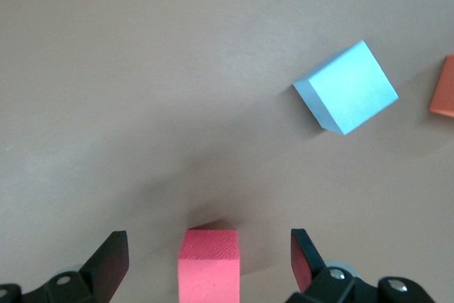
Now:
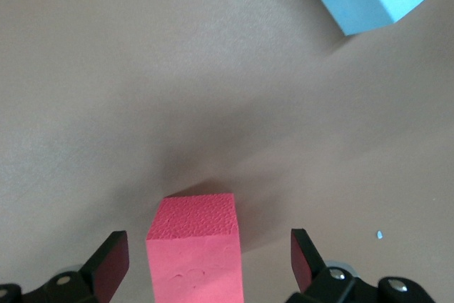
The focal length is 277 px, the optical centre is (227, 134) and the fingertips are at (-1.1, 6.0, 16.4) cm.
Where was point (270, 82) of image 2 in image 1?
[268, 152]
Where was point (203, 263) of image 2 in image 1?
[214, 278]
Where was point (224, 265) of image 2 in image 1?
[228, 281]
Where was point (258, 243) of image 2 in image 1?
[253, 268]
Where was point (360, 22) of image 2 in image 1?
[327, 125]
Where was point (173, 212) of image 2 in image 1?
[195, 241]
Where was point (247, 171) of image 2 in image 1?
[248, 215]
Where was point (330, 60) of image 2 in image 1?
[310, 142]
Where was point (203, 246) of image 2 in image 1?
[215, 267]
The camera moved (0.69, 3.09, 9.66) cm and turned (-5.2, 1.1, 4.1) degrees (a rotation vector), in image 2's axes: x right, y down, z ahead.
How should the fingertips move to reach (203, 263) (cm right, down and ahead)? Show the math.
Same point in image 1: (214, 278)
Lens distortion: small
Corrected for the turn = (214, 278) rotated by (5.2, -1.1, -4.1) degrees = (218, 248)
Disparity in x = 218 − 203 = 15 px
Pixels from centre = 218 − 227 = -9 px
Depth = (focal length × move right − pixels from centre × move ahead) / disparity = (277 × 0.69 − (-9) × 9.66) / 15 = (191.13 − (-86.94)) / 15 = 278.07 / 15 = 18.5 cm
Right of the camera = (x − centre x) × depth / focal length = (203 − 227) × 18.5 / 277 = -1.6 cm
Down from the camera = (y − centre y) × depth / focal length = (263 − 134) × 18.5 / 277 = 8.6 cm
From the fingertips = (right, down, depth) − fingertips = (-1.6, 8.6, 18.5) − (-1.1, 6.0, 16.4) = (-0.5, 2.6, 2.1) cm
Between the fingers? no
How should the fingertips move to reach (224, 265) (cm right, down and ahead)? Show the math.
Same point in image 1: (228, 281)
Lens distortion: small
Corrected for the turn = (228, 281) rotated by (5.2, -1.1, -4.1) degrees = (232, 250)
Disparity in y = 250 − 265 = -15 px
Pixels from centre = 250 − 134 = 116 px
Depth = (focal length × move down − pixels from centre × move ahead) / disparity = (277 × 3.09 − 116 × 9.66) / (-15) = (855.93 − 1120.56) / (-15) = -264.63 / (-15) = 17.6 cm
Right of the camera = (x − centre x) × depth / focal length = (224 − 227) × 17.6 / 277 = -0.2 cm
Down from the camera = (y − centre y) × depth / focal length = (265 − 134) × 17.6 / 277 = 8.3 cm
From the fingertips = (right, down, depth) − fingertips = (-0.2, 8.3, 17.6) − (-1.1, 6.0, 16.4) = (0.9, 2.3, 1.2) cm
Between the fingers? no
